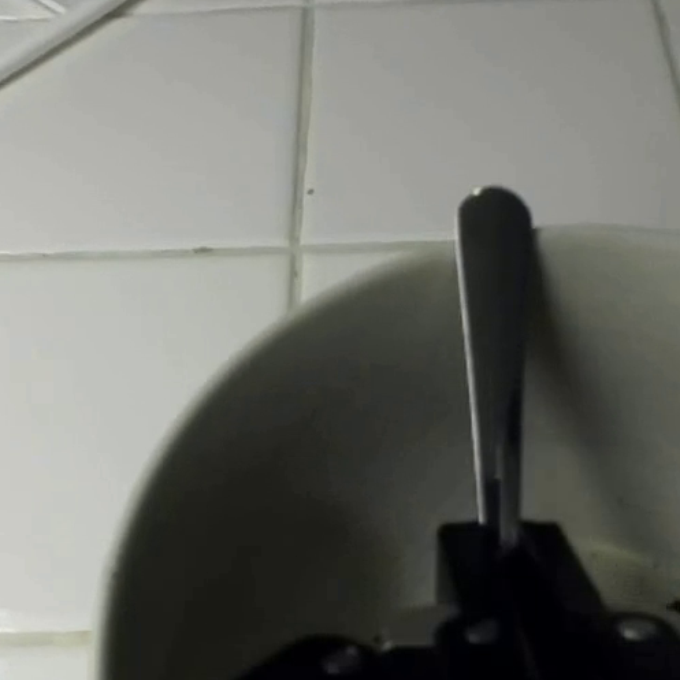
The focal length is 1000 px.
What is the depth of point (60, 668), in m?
0.208
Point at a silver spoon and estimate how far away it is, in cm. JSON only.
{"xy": [493, 350], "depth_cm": 16.9}
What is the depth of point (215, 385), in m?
0.161
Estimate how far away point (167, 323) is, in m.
0.258
